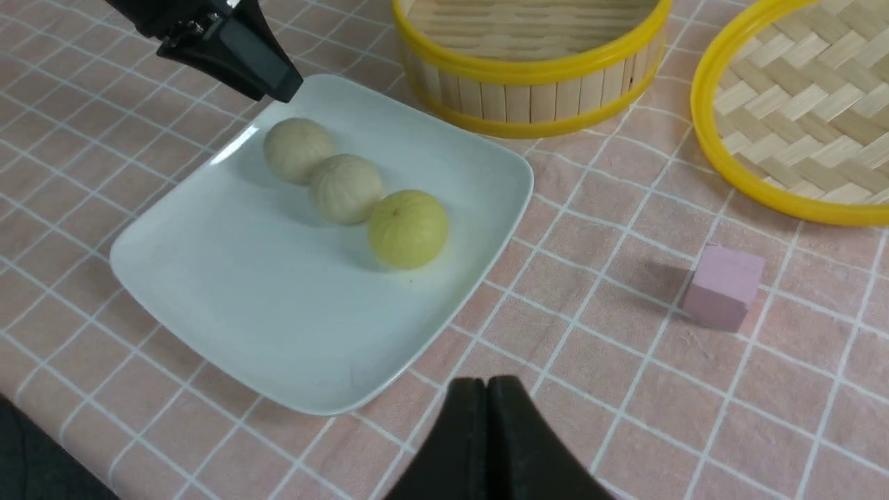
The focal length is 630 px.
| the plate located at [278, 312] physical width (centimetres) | 24 |
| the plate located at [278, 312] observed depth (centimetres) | 42 |
